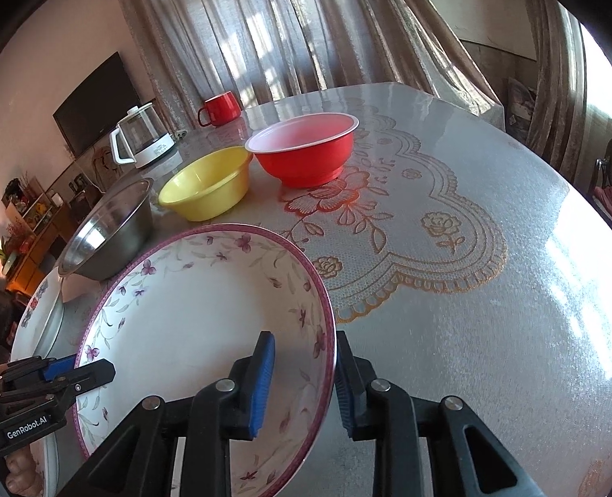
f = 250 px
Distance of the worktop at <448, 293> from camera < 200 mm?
Yes.
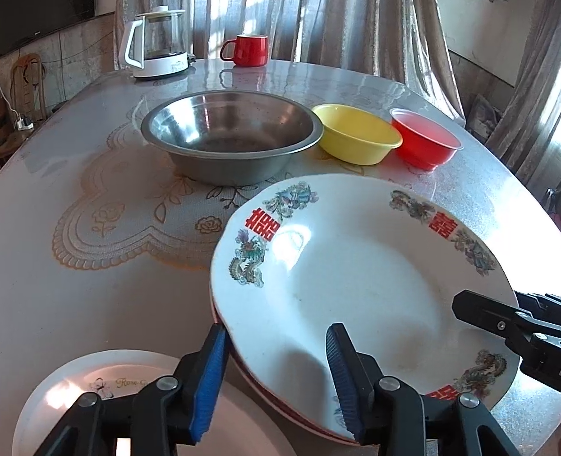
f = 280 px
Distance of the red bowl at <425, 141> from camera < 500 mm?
Yes.
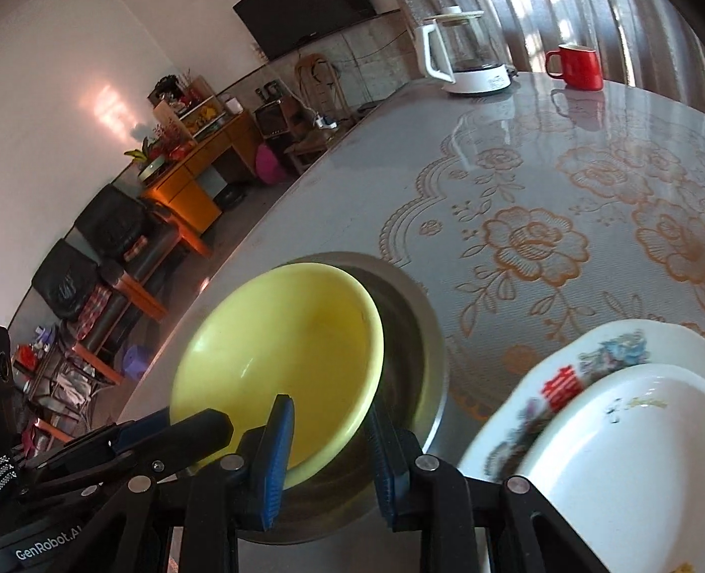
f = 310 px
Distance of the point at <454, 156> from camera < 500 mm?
Yes.
